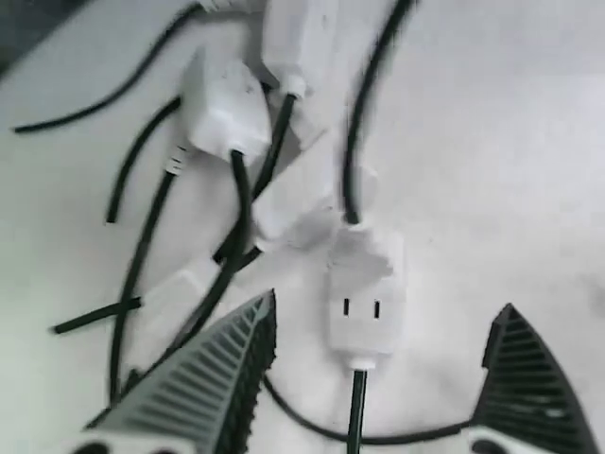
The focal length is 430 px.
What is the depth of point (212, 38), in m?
0.21
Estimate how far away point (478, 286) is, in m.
0.17
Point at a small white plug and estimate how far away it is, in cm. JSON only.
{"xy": [223, 111], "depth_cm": 15.1}
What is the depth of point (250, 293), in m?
0.20
